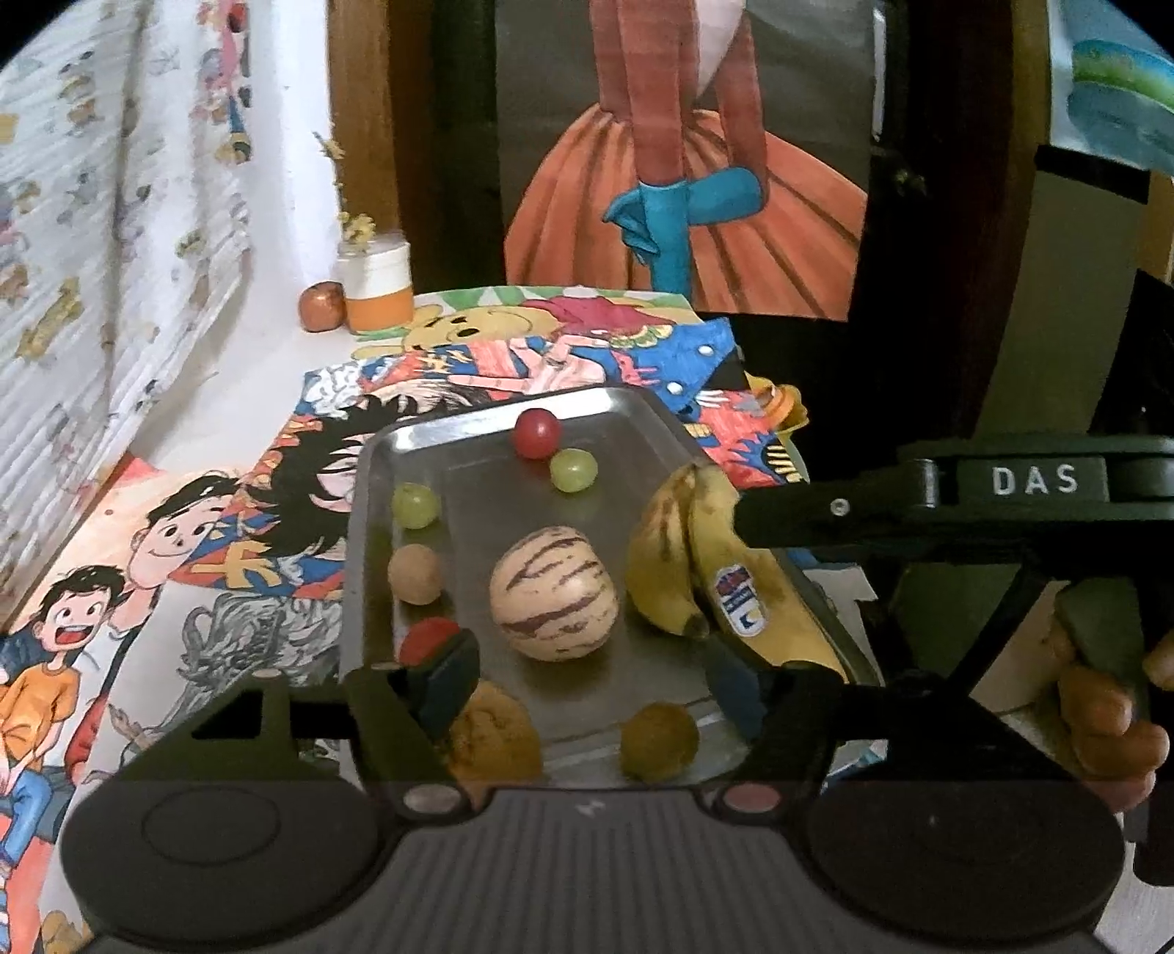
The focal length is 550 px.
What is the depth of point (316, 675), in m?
0.206
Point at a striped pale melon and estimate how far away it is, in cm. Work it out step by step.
Position in the image: (552, 594)
Endpoints: (519, 541), (584, 655)
Size in pixels = sqrt((584 - 519)^2 + (655 - 541)^2) = 131 px
Physical size ≈ 4.9 cm
Distance = focal length * physical size / size in pixels = 550 * 4.9 / 131 = 20.6 cm
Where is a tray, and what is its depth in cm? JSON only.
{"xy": [495, 494], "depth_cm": 31.0}
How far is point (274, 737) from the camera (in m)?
0.067
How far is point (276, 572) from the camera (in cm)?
25.4
